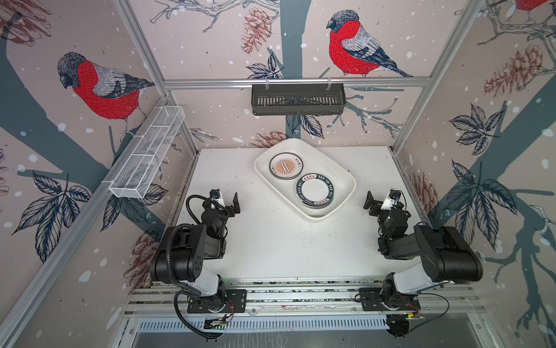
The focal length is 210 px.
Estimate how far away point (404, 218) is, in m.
0.698
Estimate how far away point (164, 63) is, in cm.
90.0
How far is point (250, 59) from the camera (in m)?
0.897
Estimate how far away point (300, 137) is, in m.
1.214
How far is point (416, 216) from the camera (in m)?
0.967
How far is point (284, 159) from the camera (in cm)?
115.8
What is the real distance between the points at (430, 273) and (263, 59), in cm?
91.8
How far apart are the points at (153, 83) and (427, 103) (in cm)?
125.0
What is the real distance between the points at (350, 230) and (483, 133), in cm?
57.6
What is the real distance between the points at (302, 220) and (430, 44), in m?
0.894
